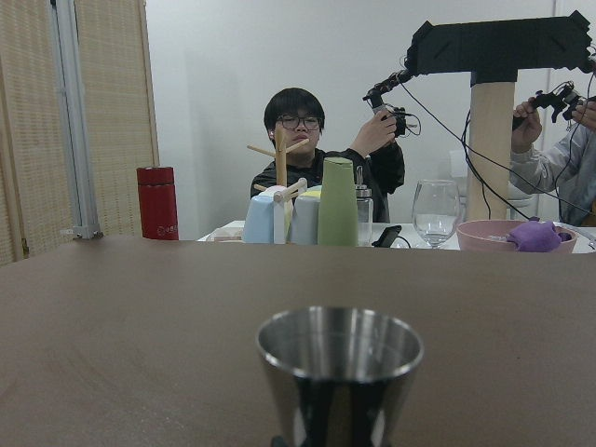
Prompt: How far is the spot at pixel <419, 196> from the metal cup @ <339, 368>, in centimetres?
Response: Approximately 61 cm

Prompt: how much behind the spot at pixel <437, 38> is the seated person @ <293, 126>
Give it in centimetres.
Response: Approximately 29 cm

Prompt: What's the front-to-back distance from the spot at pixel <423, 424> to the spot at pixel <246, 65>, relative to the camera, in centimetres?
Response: Approximately 224 cm

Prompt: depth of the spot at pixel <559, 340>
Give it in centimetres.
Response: Approximately 36 cm

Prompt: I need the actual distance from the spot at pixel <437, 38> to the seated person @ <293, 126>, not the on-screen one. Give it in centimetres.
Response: Approximately 50 cm

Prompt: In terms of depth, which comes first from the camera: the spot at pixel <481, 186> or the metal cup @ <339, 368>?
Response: The metal cup @ <339, 368>

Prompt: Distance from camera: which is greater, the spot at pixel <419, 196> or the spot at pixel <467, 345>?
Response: The spot at pixel <419, 196>

